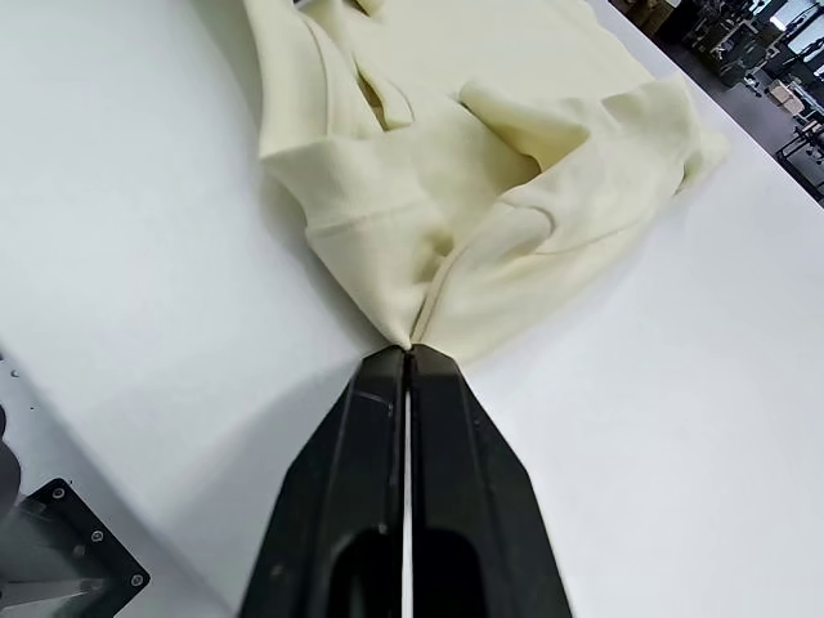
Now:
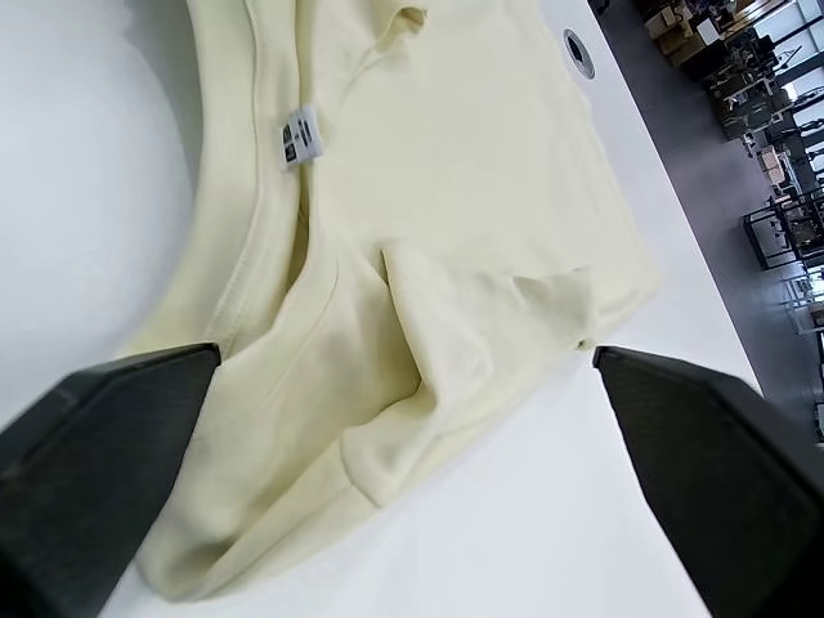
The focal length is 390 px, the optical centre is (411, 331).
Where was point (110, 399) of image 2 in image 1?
on the gripper
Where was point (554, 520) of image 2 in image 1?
[729, 365]
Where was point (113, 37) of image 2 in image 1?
out of view
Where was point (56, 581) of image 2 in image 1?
on the gripper
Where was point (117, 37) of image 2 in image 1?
out of view
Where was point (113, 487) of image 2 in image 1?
on the gripper
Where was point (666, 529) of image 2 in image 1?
on the gripper
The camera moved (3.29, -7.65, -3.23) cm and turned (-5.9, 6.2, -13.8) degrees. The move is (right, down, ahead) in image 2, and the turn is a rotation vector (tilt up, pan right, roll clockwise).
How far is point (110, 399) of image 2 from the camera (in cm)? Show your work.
Match in image 1: it moves with the camera, so can't triangulate
Depth by eye ~ 6.2 cm
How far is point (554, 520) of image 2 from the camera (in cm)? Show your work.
Match in image 1: (729, 365)
Lens distortion: small
Without the rotation = (729, 365) rotated by (5.9, -6.2, 13.8) degrees = (650, 388)
Shift in y = 388 - 520 = -132 px
Pixels from centre = 388 - 331 = 57 px
Depth = (focal length * move down - pixels from centre * move ahead) / shift = (390 * (-7.65) - 57 * (-3.23)) / (-132) = (-2983.5 - (-184.11)) / (-132) = -2799.39 / (-132) = 21.2 cm
